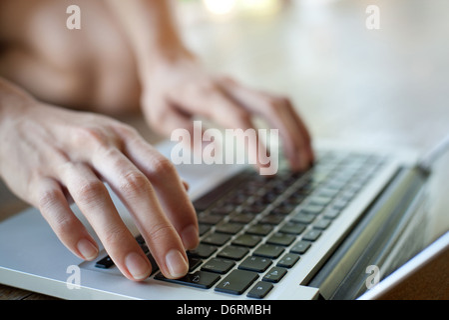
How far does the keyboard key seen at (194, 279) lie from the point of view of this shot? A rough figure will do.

463 mm.

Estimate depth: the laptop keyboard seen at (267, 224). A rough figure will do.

541 mm.

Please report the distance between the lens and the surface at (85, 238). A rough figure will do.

484 mm.

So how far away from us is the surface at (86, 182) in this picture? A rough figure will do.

492 mm.

